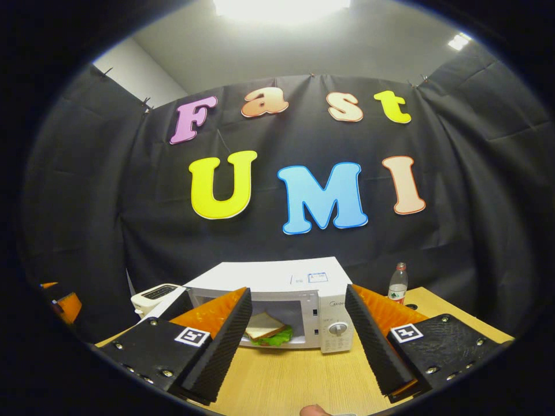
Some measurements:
The range from the camera to the surface at (397,119) is 71.2 centimetres.
Between the surface at (391,204) and the surface at (168,100), the greater distance from the camera belongs to the surface at (168,100).
The estimated depth of the surface at (261,332) from the camera is 37.9 centimetres.
